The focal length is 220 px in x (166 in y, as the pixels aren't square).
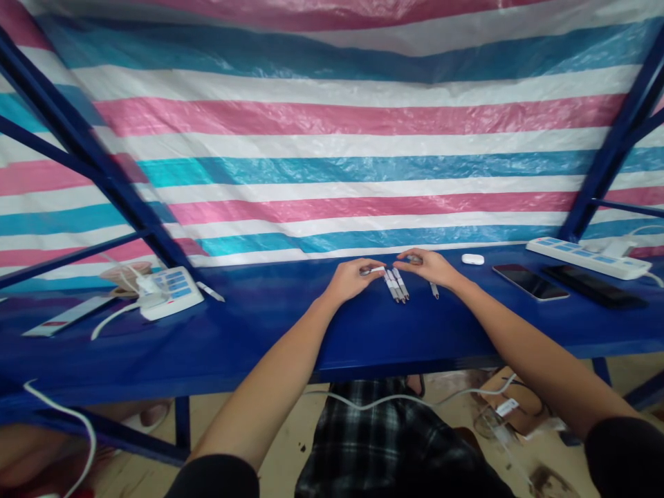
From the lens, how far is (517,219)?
0.568m

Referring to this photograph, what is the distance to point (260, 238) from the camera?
69.2 cm

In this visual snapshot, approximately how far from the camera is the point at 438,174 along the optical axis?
1.763 feet

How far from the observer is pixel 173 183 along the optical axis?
61.3 cm

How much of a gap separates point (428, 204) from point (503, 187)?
8.48 inches

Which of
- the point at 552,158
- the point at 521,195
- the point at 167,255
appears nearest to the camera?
the point at 552,158

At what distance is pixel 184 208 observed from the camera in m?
0.651

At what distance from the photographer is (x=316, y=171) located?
0.558 meters

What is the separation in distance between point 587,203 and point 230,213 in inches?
38.09

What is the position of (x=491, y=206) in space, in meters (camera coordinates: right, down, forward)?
(0.468, -0.168, 0.567)

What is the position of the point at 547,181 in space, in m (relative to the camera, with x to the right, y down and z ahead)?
(0.576, -0.242, 0.487)

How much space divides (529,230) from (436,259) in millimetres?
479

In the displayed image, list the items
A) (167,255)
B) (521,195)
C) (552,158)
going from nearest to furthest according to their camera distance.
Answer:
1. (552,158)
2. (521,195)
3. (167,255)

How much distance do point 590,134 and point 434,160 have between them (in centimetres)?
34.8

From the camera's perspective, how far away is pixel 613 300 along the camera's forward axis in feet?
1.567

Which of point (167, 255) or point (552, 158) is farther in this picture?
point (167, 255)

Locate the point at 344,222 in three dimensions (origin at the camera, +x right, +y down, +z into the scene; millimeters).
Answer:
(40, -98, 625)

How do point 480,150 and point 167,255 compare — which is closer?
point 480,150

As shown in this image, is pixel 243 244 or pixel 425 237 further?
pixel 243 244

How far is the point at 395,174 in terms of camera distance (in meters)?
0.538

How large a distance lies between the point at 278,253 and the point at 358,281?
1.180 feet

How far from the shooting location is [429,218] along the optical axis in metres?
0.616

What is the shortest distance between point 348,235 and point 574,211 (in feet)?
2.144
